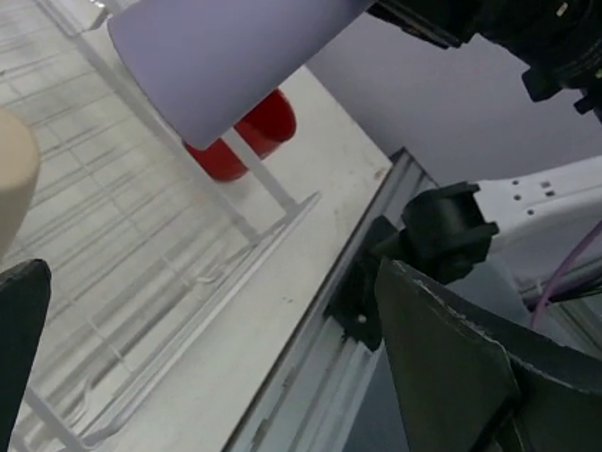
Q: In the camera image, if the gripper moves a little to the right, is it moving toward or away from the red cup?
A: toward
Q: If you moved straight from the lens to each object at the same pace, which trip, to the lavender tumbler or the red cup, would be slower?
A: the red cup
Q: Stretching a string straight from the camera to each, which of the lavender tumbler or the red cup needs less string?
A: the lavender tumbler
